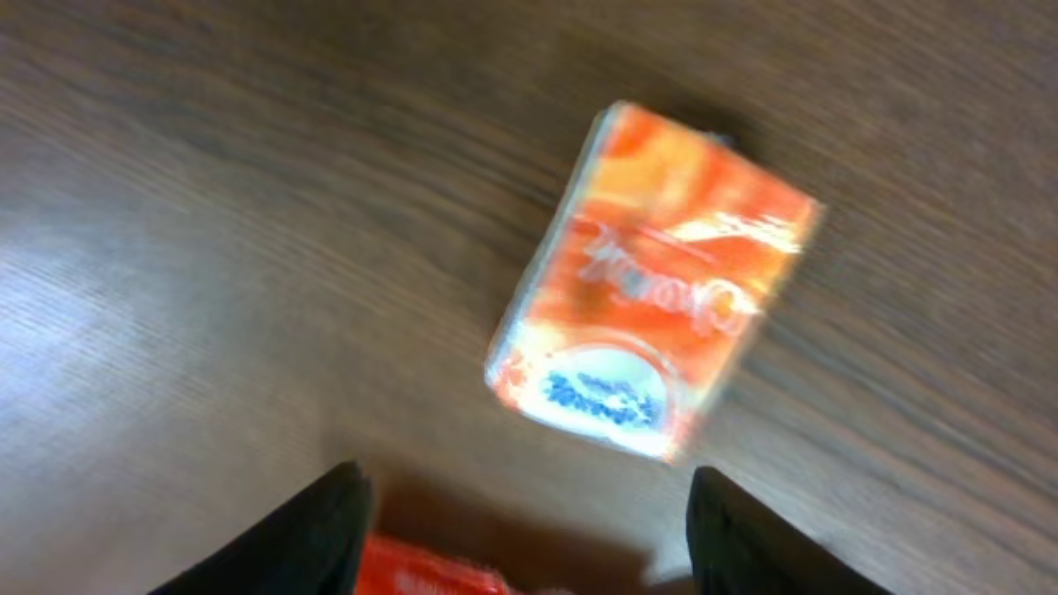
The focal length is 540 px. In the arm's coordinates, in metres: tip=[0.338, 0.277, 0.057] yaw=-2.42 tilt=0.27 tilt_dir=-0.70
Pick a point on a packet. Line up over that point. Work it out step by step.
Packet: at (681, 230)
Where the gripper would land: (533, 380)
Offset right in the image ≈ 0.032 m
Offset up in the image ≈ 0.045 m
Image right, in the arm's axes = (cos(yaw), sin(yaw)) = (cos(-2.42), sin(-2.42)) = (-0.751, -0.661)
Image up, in the arm's axes = (-sin(yaw), cos(yaw)) = (0.661, -0.751)
Move = offset right × image right + offset up × image up = 0.032 × (-0.751, -0.661) + 0.045 × (0.661, -0.751) = (0.006, -0.055) m
New position = tip + move = (0.338, 0.277) + (0.006, -0.055) = (0.344, 0.222) m
Length of the move = √(0.006² + (-0.055)²) = 0.055 m
Lined up to begin with (within 0.02 m)? 0.055 ≥ 0.02, so no
